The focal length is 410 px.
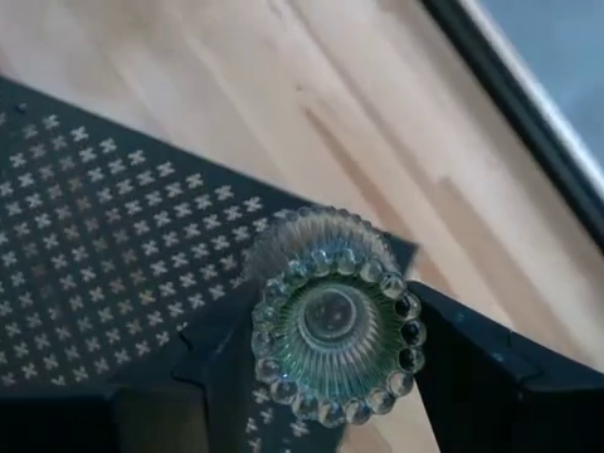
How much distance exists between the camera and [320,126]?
1.146 feet

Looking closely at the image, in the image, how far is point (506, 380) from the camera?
6.2cm

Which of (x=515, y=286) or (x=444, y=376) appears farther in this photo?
(x=515, y=286)

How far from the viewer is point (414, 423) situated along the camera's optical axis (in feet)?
1.112

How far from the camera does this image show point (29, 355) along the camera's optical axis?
0.663ft

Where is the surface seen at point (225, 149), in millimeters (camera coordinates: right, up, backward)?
(-64, 65, -347)

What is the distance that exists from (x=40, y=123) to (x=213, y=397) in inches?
8.05

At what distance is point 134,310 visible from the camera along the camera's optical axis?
0.204 m

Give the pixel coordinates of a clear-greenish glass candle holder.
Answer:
(331, 313)

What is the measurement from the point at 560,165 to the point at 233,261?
29.3 centimetres

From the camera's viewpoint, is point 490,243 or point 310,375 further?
point 490,243

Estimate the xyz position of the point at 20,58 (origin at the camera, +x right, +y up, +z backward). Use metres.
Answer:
(-0.244, 0.145, -0.350)

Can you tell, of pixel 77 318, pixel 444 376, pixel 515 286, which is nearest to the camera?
pixel 444 376

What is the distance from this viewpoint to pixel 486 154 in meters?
0.349

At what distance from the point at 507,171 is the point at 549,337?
0.144 m

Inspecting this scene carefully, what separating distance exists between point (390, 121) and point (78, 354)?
28.3 cm

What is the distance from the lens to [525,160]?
0.349 m

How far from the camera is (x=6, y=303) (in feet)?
0.667
